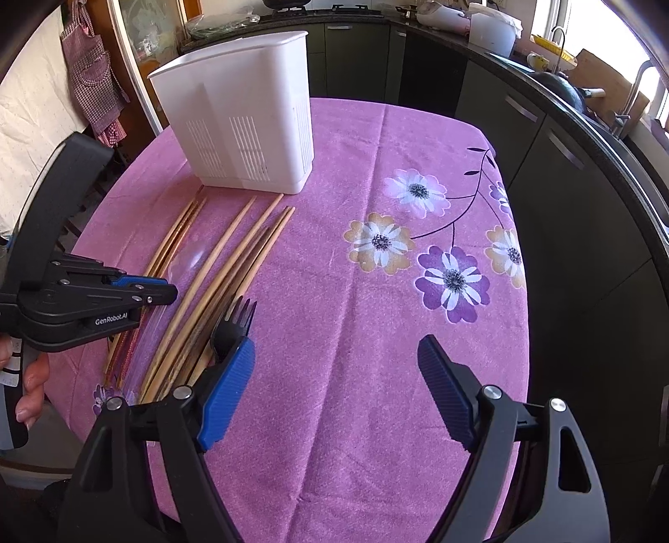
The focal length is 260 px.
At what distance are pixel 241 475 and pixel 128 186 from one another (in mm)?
413

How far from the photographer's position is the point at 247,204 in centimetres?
24.6

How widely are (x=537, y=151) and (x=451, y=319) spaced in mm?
587

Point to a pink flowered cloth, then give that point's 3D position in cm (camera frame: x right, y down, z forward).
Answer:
[376,293], at (3.5, 1.4, 20.0)

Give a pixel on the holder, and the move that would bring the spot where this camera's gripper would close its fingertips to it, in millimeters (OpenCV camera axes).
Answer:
[238, 121], offset (-79, -164, 47)

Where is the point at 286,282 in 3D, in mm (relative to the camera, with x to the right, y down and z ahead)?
(-37, 6, 207)

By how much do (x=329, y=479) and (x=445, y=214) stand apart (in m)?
0.253

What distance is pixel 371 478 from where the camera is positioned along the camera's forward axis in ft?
0.443

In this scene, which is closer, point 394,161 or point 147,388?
point 147,388

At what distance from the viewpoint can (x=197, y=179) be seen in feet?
0.915

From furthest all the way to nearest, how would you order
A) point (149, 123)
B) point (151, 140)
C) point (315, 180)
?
point (151, 140) > point (149, 123) > point (315, 180)

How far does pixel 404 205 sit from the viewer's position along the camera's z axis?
24.3cm

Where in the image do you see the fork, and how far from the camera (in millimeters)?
(234, 320), 183 millimeters

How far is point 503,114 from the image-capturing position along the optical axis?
503 millimetres

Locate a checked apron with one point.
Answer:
[92,75]

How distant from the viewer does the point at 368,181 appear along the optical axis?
26.0cm

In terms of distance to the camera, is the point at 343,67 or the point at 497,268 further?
the point at 343,67

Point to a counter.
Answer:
[565,138]

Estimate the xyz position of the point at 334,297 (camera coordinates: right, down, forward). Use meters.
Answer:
(0.002, 0.017, 0.200)

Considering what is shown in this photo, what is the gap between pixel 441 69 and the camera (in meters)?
0.716

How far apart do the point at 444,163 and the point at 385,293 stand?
0.652 ft

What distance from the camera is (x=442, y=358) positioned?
0.315ft
